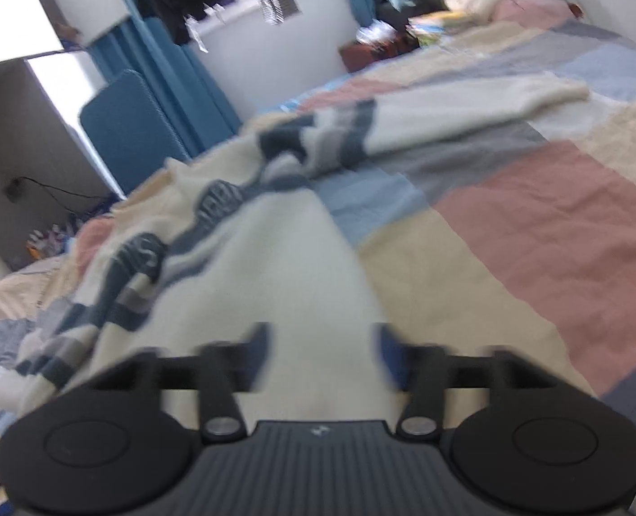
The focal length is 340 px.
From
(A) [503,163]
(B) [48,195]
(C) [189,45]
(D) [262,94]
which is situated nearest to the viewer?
(A) [503,163]

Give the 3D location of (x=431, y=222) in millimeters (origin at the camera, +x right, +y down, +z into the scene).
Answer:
(107, -33, 300)

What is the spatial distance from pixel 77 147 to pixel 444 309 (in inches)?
62.24

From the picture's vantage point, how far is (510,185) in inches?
11.27

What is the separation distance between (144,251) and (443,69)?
627 mm

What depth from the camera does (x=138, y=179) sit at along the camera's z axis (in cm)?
133.9

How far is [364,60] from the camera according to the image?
1763mm

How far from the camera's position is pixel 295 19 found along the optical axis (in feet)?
6.031

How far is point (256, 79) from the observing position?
2019mm

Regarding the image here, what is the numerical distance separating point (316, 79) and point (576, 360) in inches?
94.30

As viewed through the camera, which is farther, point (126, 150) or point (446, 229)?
point (126, 150)

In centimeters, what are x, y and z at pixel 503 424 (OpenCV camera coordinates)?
(3.6, 3.3, 5.3)

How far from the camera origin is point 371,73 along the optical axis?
686 millimetres

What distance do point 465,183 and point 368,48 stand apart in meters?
1.742

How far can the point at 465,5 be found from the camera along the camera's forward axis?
120.8 cm

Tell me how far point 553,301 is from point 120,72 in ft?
7.758

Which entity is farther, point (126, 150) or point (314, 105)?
point (126, 150)

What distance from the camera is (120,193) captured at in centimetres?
135.3

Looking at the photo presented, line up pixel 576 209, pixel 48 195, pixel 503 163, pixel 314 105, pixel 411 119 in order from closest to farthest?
pixel 576 209 < pixel 503 163 < pixel 411 119 < pixel 314 105 < pixel 48 195

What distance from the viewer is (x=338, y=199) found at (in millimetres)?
388

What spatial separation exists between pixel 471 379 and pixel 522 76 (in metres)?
0.542

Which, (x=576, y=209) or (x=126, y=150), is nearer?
(x=576, y=209)

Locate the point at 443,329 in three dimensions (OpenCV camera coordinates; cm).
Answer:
(8.9, 5.1, 22.3)
